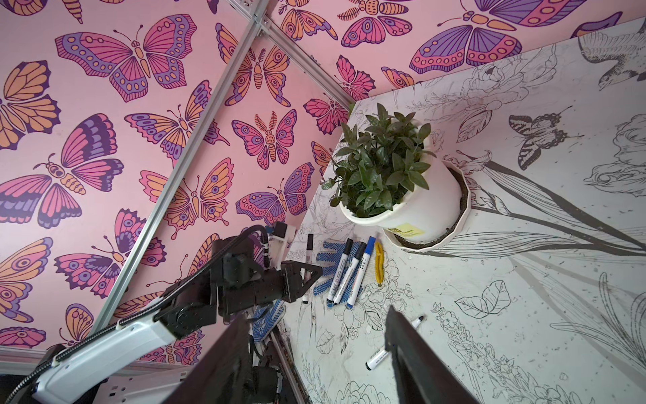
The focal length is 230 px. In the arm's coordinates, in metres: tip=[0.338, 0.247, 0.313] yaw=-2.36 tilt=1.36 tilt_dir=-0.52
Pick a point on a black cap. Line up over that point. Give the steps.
Black cap: at (362, 246)
Spot straight below the gripper: (537, 385)
Gap right in the picture ≈ -0.171 m
Gap up in the picture ≈ 0.229 m
Picture right, in the arm's axes = (cos(yaw), sin(yaw)) = (cos(-2.36), sin(-2.36)) = (-0.710, -0.704)
Picture up, in the arm's axes = (-sin(yaw), cos(yaw)) = (0.704, -0.710)
Move = gap right × picture right + gap up × picture up = -0.171 × (-0.710, -0.704) + 0.229 × (0.704, -0.710) = (0.283, -0.042) m
Goal = tip + move = (0.338, 0.247) + (0.283, -0.042) = (0.621, 0.205) m
Distance to move = √(0.283² + (-0.042)²) = 0.286 m
Lined up to begin with (within 0.02 m)? 0.286 ≥ 0.02, so no
